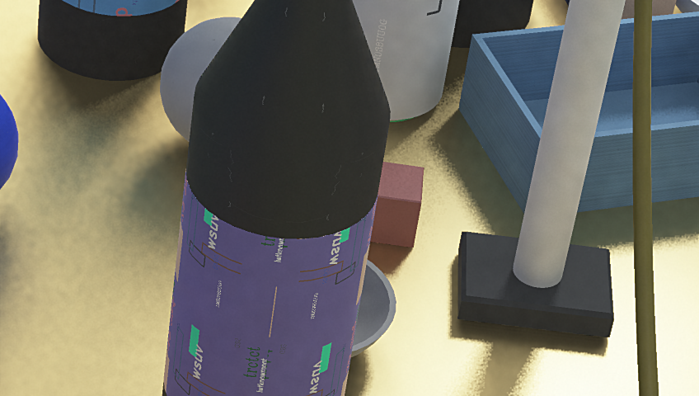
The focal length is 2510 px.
Would you say the cube at pixel column 398, row 205 sits under 1000 millimeters away from the camera?
1: No
2: Yes
=> 1
Can you tell how far pixel column 180, row 58 is from the camera?
1: 1210 millimeters
2: 755 millimeters
3: 3108 millimeters
4: 1939 millimeters
=> 1
I want to know how far pixel column 528, row 290 is from the camera.
1: 2562 millimeters
2: 1166 millimeters
=> 2
Please report the distance between the lens and pixel column 119, row 57.
1: 1273 millimeters
2: 2102 millimeters
=> 1
depth from camera for pixel column 9, row 326
1: 763 millimeters
2: 1124 millimeters
3: 1657 millimeters
4: 2441 millimeters
=> 2
What's the camera's distance to pixel column 66, row 18?
1: 670 millimeters
2: 1266 millimeters
3: 188 millimeters
4: 355 millimeters
=> 2
How far off is pixel column 492, row 255 from whoever took this picture?
1: 1184 millimeters
2: 690 millimeters
3: 2030 millimeters
4: 402 millimeters
=> 1
